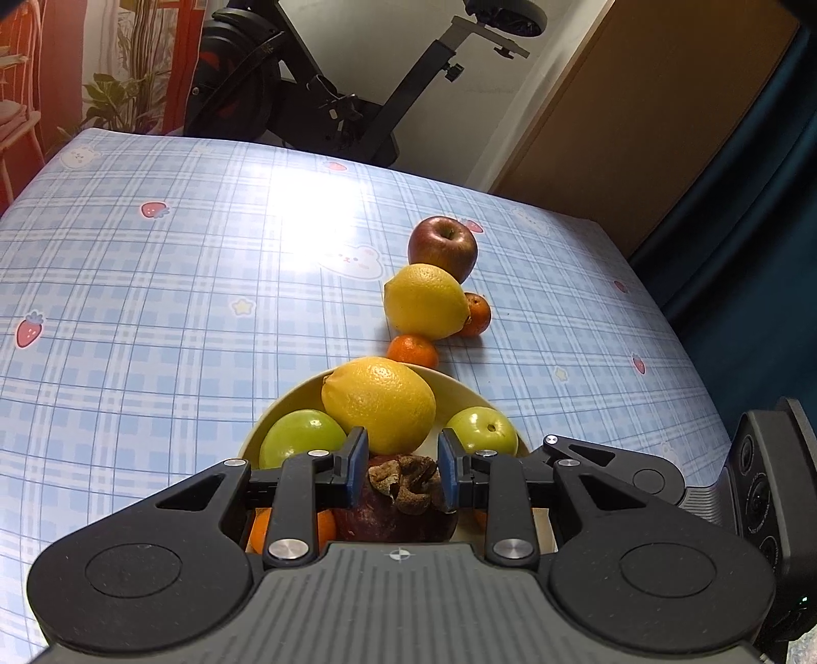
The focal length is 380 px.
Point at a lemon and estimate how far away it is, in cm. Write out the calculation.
Pixel: (378, 395)
Endpoints: (337, 368), (425, 437)
Apparent size = sqrt((425 - 337)^2 + (437 - 368)^2) = 112 px
Physical size ≈ 6.1 cm
Distance = focal length * physical size / apparent size = 380 * 6.1 / 112 = 20.7 cm
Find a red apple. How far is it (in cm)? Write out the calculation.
Pixel: (443, 243)
Endpoints: (411, 233), (476, 258)
Apparent size = sqrt((476 - 411)^2 + (258 - 233)^2) = 70 px
Physical size ≈ 5.9 cm
Distance = focal length * physical size / apparent size = 380 * 5.9 / 70 = 32.0 cm
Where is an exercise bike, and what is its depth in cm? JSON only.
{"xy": [239, 93], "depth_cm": 84.6}
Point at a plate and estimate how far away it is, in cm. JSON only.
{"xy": [452, 395], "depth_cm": 24.9}
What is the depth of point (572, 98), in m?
0.49
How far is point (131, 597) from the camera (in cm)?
3.9
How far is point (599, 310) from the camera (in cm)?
44.1
